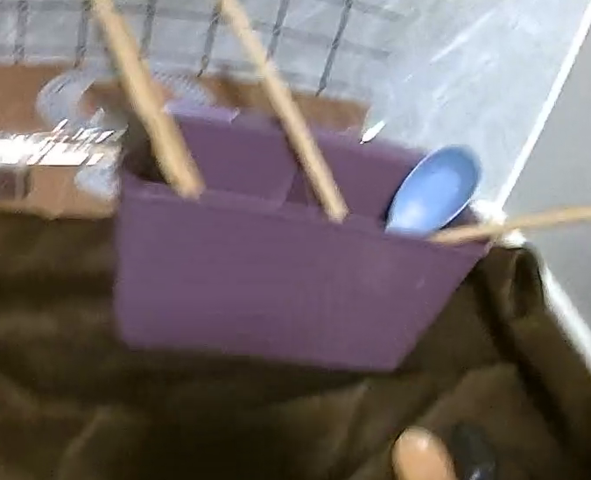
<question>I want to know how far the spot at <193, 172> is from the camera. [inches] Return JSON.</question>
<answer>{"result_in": 11.1}</answer>
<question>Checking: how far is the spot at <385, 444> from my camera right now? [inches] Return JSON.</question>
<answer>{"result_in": 10.6}</answer>
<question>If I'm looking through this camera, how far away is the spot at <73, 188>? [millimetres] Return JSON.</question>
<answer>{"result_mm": 351}</answer>
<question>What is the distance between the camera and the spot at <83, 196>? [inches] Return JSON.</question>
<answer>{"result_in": 13.9}</answer>
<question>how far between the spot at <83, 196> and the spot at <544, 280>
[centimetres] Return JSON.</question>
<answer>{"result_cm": 34.3}</answer>
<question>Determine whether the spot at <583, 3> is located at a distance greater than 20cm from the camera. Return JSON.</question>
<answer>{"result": true}</answer>
